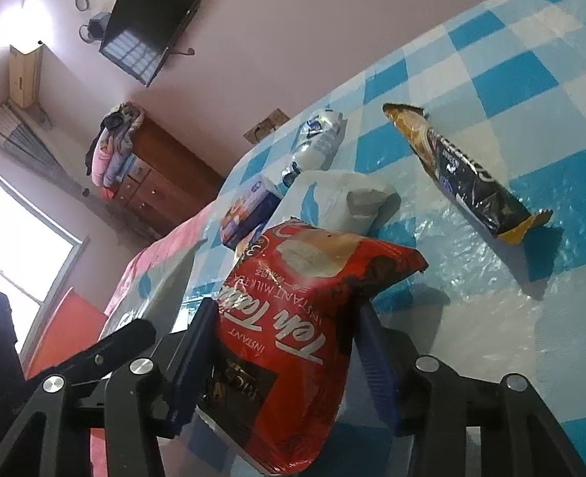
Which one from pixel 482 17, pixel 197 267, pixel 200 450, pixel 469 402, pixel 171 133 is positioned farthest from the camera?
pixel 171 133

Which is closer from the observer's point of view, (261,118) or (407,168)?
(407,168)

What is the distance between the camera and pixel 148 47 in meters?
1.322

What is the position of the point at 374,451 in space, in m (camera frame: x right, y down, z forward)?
(0.035, 0.092, 0.110)

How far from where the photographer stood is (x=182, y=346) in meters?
0.088

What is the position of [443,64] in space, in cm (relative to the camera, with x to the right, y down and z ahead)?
(13.5, -15.4, 22.7)

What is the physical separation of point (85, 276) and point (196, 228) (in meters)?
2.238

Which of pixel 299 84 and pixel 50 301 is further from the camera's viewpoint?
pixel 50 301

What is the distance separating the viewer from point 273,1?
1.071 m

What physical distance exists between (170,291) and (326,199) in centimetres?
11.5

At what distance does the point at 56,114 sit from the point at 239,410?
10.648ft

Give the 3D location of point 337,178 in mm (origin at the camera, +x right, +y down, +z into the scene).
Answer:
(30, -40, 208)

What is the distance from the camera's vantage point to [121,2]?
3.536ft

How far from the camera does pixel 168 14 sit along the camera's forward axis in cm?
112.5

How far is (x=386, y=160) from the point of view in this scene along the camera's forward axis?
22.0 centimetres

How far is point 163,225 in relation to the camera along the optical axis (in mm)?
2570

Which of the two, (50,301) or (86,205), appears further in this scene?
(86,205)

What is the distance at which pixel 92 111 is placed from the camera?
2013mm

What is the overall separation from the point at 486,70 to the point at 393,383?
0.229m

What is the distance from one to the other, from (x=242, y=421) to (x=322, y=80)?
1.530 meters

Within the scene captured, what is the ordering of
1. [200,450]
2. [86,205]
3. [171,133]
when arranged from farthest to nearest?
[86,205] > [171,133] > [200,450]

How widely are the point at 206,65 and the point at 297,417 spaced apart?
1751 millimetres

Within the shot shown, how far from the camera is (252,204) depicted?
0.979 ft
